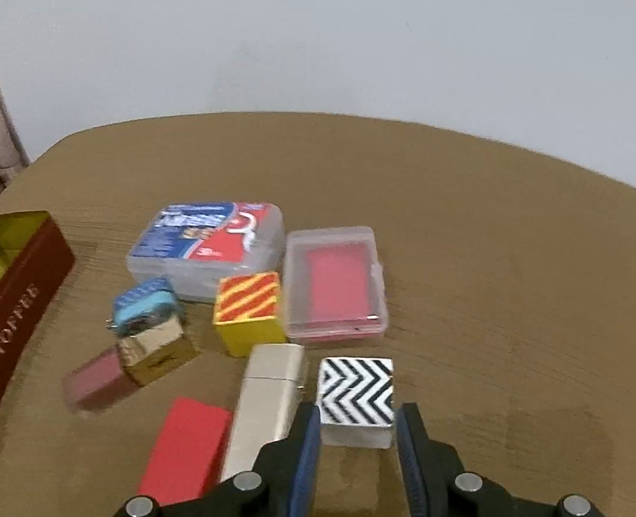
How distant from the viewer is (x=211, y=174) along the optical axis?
326 millimetres

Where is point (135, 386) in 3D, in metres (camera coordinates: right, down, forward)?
(-0.100, 0.064, 0.169)

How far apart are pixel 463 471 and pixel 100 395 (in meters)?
0.178

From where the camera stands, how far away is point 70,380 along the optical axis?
0.519ft

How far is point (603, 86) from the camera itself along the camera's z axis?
249 millimetres

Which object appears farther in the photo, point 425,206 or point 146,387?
point 425,206

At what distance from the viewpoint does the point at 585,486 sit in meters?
0.107

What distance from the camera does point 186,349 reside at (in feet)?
0.581

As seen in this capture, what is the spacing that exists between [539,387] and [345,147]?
26.7 cm

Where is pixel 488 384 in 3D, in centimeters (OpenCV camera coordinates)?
(8.3, 6.0, 15.5)

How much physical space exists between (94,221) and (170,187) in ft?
0.270

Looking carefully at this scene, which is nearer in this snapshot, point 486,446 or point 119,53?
point 486,446

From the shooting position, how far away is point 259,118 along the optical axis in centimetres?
41.9

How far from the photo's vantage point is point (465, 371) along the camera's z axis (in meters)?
0.162

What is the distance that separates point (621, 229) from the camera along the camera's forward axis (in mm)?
234

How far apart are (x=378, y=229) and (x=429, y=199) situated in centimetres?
5.7

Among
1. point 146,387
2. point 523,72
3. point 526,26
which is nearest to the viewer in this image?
point 146,387

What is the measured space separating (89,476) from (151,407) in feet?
0.179

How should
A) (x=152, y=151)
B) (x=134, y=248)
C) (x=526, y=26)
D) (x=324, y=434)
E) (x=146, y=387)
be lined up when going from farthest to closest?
(x=152, y=151)
(x=526, y=26)
(x=134, y=248)
(x=146, y=387)
(x=324, y=434)

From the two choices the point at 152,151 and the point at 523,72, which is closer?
the point at 523,72

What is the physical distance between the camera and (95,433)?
0.498 ft

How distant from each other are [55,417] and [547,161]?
46.9 centimetres

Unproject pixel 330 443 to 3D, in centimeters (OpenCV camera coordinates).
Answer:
(0.4, 7.5, 13.4)
